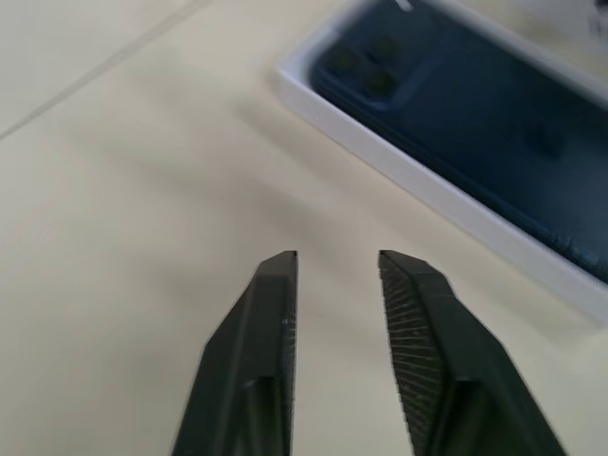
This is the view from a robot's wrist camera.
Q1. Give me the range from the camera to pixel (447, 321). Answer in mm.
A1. 65 millimetres

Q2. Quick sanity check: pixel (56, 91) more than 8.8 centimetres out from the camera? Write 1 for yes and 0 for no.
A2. 1

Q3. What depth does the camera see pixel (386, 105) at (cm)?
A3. 15.0 centimetres

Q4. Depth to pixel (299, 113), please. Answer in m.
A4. 0.164 metres

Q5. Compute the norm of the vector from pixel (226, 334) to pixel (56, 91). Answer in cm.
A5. 16.7 centimetres

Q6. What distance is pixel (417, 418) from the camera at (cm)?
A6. 6.8 centimetres

